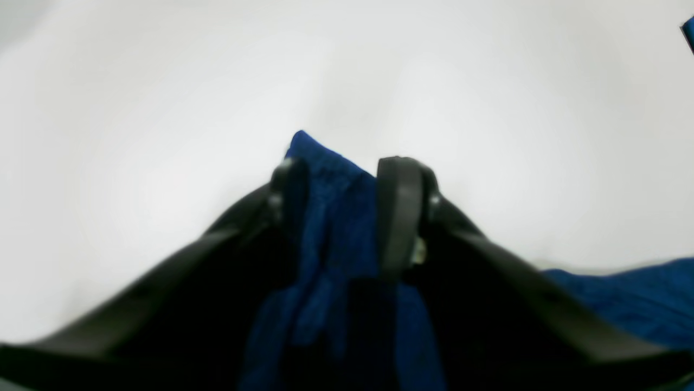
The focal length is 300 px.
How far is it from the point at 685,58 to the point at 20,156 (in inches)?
12.29

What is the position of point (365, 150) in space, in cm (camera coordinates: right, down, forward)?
(0.5, -1.8, 11.3)

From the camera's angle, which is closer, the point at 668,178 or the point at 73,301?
the point at 73,301

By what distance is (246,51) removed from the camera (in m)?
0.110

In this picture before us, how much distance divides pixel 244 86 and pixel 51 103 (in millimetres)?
61

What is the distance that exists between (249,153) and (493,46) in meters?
0.119

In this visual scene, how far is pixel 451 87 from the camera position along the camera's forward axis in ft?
0.416

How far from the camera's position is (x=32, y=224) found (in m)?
0.087

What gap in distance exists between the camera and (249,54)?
11.0 centimetres

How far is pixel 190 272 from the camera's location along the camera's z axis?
2.45 inches

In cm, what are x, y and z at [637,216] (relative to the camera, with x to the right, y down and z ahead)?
(13.4, 0.9, 13.7)

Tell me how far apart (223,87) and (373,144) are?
2.30 inches

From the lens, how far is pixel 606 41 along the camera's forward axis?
0.153m

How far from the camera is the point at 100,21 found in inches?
3.98

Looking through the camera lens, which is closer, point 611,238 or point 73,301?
point 73,301

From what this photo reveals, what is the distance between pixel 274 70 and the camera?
111 millimetres

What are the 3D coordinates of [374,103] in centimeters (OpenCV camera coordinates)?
(0.9, -3.8, 11.8)

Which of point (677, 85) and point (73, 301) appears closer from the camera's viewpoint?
point (73, 301)

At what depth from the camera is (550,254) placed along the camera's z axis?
0.124 metres

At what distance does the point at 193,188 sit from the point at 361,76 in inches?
2.98

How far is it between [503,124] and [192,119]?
0.411ft
